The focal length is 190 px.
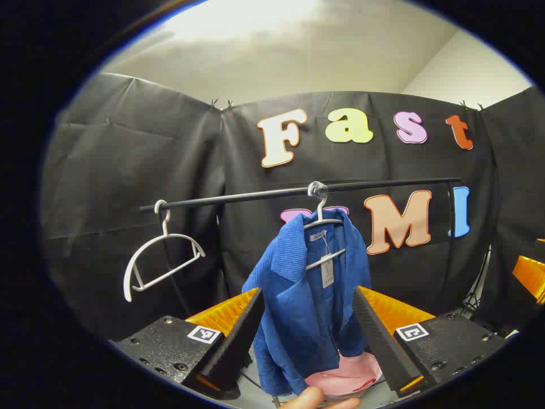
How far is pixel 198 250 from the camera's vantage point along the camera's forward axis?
0.53 m

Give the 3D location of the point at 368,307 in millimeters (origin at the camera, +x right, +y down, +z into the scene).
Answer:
(61, 79, 91)

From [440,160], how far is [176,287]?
3.849 ft

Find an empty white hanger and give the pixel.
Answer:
(157, 258)

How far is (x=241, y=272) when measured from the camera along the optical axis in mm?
842

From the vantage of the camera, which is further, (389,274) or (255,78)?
(255,78)

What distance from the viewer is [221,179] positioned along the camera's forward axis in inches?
34.71

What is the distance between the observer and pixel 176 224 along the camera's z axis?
0.64 metres

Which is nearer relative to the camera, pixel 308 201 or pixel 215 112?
pixel 308 201

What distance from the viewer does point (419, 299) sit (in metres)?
0.56

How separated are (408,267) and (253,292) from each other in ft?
2.78

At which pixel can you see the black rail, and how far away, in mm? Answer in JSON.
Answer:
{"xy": [296, 192], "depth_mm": 369}

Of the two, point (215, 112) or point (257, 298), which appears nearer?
point (257, 298)

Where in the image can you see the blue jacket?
[307,295]

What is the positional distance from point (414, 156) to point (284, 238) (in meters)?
0.79

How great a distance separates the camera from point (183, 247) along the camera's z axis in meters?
0.64

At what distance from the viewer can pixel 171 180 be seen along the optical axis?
2.176 feet

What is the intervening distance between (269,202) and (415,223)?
26.97 inches

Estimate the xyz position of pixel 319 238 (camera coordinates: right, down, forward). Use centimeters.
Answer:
(9.9, 8.2, 36.7)

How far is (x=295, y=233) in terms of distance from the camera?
29.4cm
